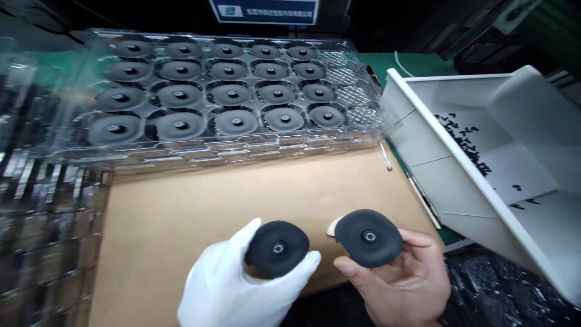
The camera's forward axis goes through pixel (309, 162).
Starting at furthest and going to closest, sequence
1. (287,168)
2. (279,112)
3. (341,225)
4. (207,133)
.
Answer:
(287,168)
(279,112)
(207,133)
(341,225)

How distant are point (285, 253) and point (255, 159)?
20.0cm

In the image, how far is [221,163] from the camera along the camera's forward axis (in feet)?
0.871

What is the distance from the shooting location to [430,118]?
9.13 inches

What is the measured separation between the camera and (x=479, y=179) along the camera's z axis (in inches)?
7.78

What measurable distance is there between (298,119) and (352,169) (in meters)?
0.167

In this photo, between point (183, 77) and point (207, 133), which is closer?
point (207, 133)

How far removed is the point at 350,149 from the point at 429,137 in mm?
136

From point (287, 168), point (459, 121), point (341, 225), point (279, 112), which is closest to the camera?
point (341, 225)

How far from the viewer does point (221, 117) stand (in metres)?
0.220

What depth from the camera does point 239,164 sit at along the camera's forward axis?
0.895 ft

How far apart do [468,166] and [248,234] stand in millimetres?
300

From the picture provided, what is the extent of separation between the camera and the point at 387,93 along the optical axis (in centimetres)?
30.1

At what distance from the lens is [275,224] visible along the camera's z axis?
0.154m

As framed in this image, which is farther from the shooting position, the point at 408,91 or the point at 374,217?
the point at 408,91

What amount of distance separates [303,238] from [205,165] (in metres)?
0.232

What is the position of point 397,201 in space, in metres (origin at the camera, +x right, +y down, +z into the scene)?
(0.171, 0.100, 0.282)

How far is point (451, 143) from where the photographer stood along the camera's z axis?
0.706 ft

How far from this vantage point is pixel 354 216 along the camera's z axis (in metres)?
0.152

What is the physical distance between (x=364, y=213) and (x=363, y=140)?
19.7cm

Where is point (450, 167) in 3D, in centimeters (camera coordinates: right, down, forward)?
(22.2, 1.0, 23.0)

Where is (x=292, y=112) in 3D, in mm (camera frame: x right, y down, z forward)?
(-28, -111, 242)

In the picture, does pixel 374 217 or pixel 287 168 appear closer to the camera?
pixel 374 217
